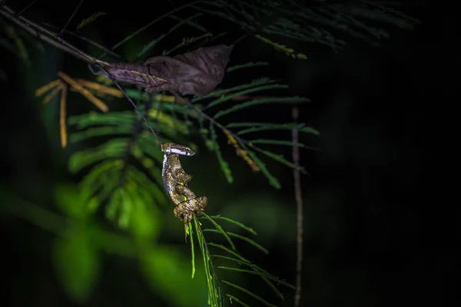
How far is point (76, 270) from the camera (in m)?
2.470
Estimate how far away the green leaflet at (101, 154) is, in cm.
165.8
